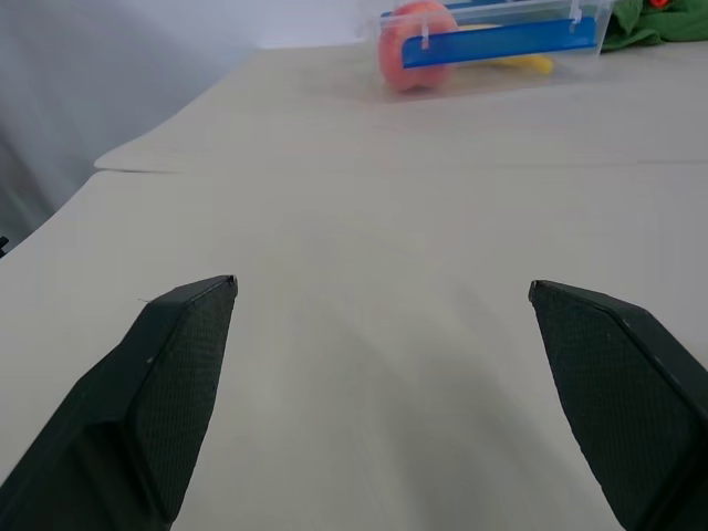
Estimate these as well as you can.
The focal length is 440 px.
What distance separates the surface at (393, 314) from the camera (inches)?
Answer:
6.8 in
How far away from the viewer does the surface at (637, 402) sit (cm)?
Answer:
6.5 cm
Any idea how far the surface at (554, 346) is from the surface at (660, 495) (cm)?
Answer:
3.5 cm
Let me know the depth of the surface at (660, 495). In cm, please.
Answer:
6.1 cm
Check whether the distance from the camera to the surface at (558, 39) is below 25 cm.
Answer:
no
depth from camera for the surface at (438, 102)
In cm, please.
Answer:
38.9 cm
